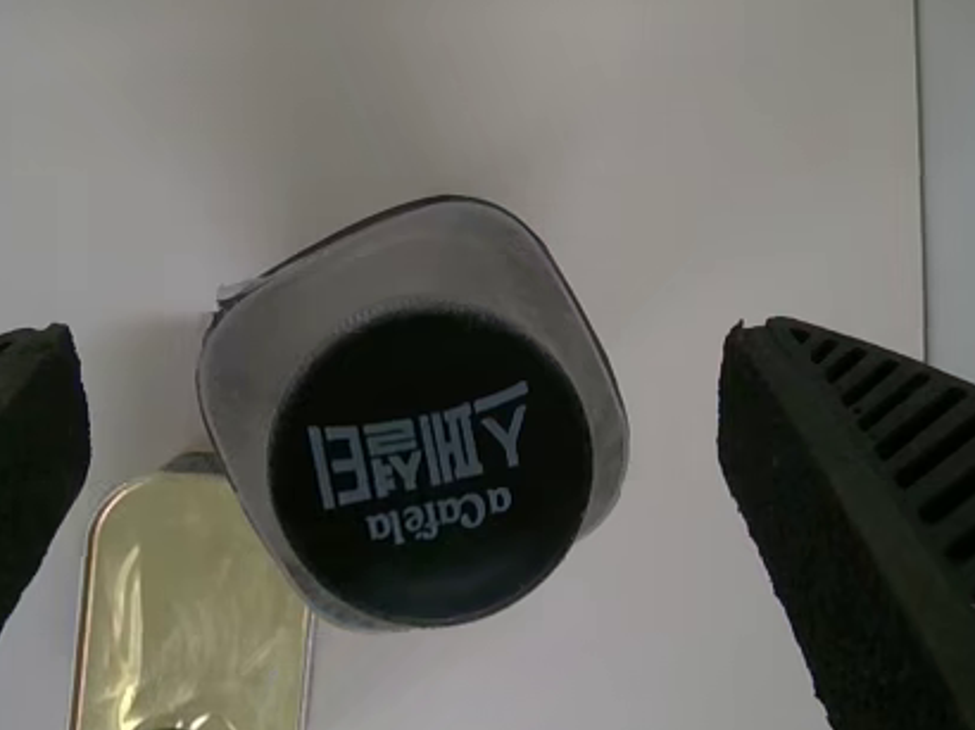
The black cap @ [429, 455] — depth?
The camera is 11.1 centimeters from the black cap @ [429, 455].

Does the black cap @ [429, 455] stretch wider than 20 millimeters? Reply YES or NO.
YES

